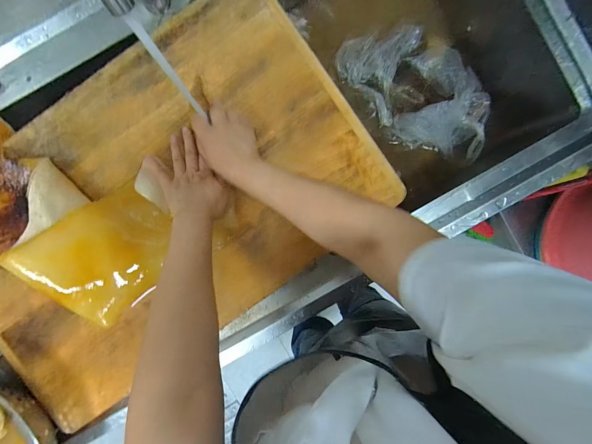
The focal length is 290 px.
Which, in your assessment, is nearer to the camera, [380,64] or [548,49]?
[548,49]

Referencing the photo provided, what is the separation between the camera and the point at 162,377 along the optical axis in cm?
26.6

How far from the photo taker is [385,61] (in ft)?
2.10

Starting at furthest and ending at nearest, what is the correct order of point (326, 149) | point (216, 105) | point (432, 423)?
1. point (326, 149)
2. point (216, 105)
3. point (432, 423)

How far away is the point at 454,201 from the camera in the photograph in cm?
49.4

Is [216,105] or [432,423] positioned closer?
[432,423]

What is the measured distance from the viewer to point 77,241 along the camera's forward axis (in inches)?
16.17

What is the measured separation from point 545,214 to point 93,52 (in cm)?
135.0

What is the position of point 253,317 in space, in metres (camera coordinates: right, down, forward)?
(-0.074, 0.166, 0.506)

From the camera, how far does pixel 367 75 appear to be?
0.64m

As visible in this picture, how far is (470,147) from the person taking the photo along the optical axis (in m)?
0.64

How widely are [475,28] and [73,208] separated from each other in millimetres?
821

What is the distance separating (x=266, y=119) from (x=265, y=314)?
32.8cm

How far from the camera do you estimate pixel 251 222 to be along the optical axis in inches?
18.56

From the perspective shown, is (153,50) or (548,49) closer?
(153,50)

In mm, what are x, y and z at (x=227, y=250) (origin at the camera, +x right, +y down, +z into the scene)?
(-111, 46, 469)

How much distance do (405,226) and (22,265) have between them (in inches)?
20.02

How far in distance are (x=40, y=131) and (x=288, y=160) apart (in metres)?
0.40

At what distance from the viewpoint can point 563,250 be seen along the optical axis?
115.5 cm

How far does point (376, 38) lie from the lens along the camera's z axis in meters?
0.65

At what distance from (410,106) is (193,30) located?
466 mm

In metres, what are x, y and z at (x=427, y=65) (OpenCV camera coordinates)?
(0.292, -0.349, 0.644)

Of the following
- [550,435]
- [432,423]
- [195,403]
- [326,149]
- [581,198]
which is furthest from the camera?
[581,198]
